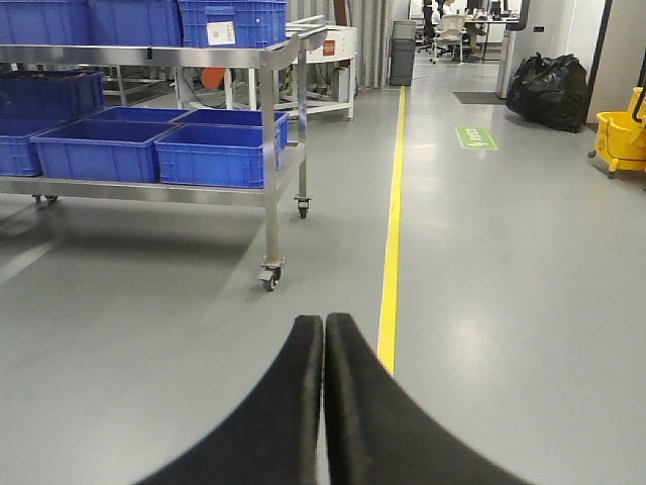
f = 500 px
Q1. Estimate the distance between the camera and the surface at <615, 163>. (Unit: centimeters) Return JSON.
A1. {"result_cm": 317}

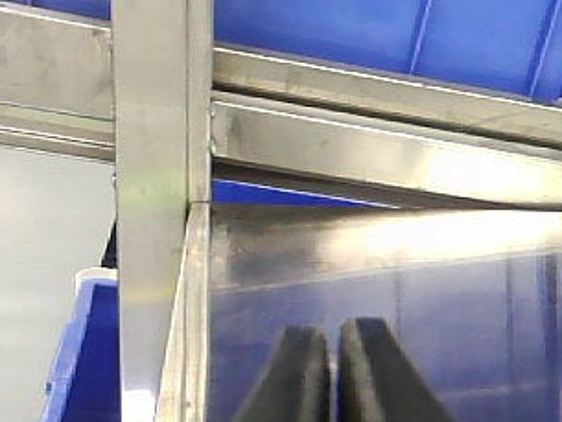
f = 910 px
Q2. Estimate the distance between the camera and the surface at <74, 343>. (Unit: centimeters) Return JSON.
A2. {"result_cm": 100}

